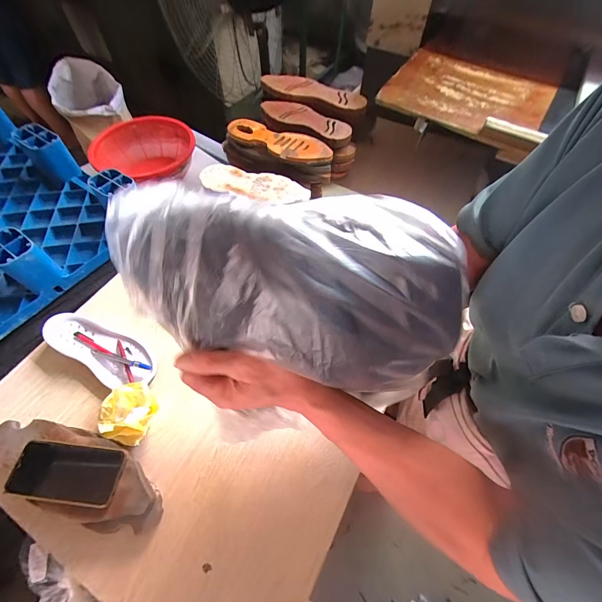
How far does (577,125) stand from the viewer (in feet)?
0.813

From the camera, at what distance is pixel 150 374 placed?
0.565m

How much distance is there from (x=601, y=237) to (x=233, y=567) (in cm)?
59.2

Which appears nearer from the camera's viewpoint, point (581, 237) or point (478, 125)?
point (581, 237)

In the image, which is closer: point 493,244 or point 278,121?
point 493,244

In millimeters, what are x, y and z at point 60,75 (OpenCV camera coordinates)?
(-1218, -1142, 1508)

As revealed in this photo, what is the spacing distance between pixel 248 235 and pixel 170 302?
9.9 cm

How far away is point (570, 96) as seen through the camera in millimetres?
778

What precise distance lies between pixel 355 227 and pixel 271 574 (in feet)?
1.698

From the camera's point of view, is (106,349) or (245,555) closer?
(245,555)

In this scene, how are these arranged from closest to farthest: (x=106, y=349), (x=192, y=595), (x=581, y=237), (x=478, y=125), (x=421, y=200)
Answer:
(x=581, y=237) < (x=192, y=595) < (x=106, y=349) < (x=478, y=125) < (x=421, y=200)

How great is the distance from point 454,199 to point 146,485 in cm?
110.3

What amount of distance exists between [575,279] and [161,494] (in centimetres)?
61.3

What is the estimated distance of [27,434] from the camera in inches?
19.36

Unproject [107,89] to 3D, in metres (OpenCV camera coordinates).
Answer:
(-1.063, -1.165, 1.640)

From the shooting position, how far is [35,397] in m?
0.577

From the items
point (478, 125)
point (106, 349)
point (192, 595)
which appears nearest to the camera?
point (192, 595)

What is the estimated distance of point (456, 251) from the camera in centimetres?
24.2

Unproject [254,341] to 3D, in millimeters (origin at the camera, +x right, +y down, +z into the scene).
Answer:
(-38, 33, 245)

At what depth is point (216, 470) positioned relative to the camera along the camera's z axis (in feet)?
1.681

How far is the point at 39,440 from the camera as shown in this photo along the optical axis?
0.488 m

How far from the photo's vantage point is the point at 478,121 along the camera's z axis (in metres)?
0.715

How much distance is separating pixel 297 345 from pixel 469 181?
1.006 meters
